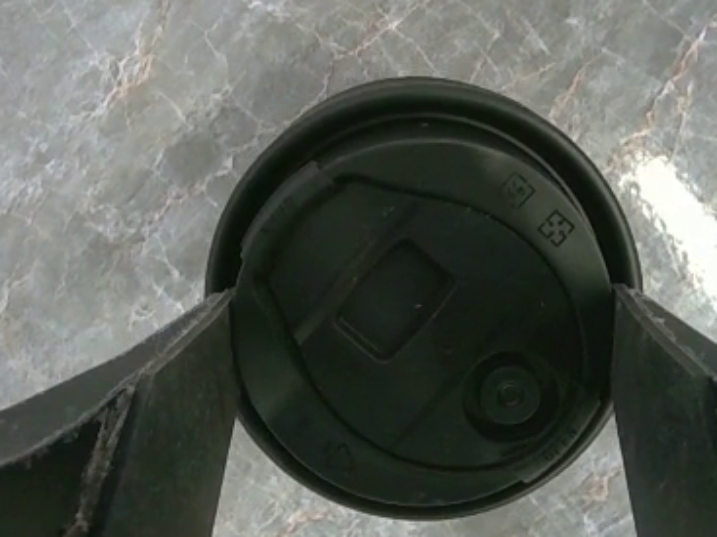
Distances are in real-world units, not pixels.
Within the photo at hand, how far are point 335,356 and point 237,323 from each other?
1.9cm

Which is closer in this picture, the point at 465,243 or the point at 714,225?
the point at 465,243

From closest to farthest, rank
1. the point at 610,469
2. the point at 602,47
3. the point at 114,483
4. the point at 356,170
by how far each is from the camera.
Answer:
the point at 114,483 < the point at 356,170 < the point at 602,47 < the point at 610,469

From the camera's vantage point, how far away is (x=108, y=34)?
0.242m

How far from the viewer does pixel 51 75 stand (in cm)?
24.6

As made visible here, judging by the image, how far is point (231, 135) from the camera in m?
0.245

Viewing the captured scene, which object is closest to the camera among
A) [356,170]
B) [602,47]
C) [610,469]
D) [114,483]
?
[114,483]

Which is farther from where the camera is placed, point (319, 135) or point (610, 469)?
point (610, 469)

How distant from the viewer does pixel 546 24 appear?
0.758ft

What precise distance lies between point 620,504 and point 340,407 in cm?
14.7

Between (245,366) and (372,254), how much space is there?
33 mm

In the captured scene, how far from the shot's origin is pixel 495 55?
0.234 m

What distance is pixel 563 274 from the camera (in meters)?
0.143

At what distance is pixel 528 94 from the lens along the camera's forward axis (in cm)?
23.5

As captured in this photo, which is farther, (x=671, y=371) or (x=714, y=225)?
(x=714, y=225)

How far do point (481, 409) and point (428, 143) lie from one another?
5.3 cm

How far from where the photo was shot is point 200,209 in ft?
0.818

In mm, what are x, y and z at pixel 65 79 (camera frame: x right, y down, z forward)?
(-91, -60, 246)

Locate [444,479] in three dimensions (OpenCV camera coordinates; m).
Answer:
(0.017, 0.042, 0.155)

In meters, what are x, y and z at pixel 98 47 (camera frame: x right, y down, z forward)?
(-0.081, -0.069, 0.243)

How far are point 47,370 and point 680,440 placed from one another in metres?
0.215

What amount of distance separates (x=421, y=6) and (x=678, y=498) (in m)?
0.173

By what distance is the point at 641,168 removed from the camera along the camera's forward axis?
236 mm
